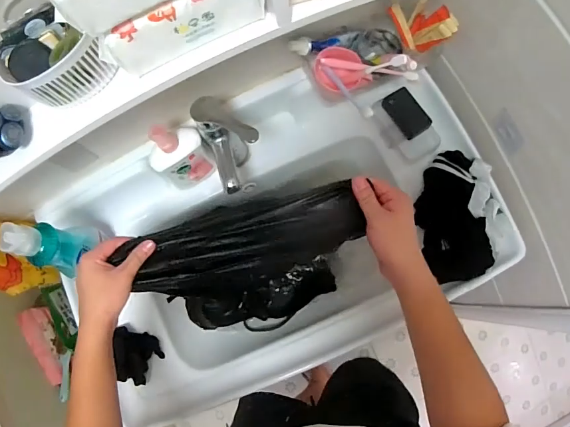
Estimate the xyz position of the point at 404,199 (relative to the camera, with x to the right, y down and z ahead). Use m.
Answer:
(0.144, -0.018, 0.482)

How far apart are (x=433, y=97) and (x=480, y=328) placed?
1046 mm

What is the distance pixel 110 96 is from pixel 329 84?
0.362 m

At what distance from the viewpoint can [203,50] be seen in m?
0.402

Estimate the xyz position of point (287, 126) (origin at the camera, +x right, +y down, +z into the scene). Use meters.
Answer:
(0.006, -0.168, 0.782)

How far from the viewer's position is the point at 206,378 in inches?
26.24

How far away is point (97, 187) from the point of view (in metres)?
0.693

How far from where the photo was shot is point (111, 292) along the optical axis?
1.520ft

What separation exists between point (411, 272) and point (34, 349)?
37.48 inches

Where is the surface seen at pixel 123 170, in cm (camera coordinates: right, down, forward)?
(-28.3, -8.0, 68.6)

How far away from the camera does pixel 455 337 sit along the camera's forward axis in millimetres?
423

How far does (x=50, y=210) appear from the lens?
0.695 m

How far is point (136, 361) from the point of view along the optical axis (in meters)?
0.661

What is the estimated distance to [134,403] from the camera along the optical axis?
2.133 ft

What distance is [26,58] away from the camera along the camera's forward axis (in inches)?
13.18

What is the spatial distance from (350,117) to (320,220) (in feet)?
1.054
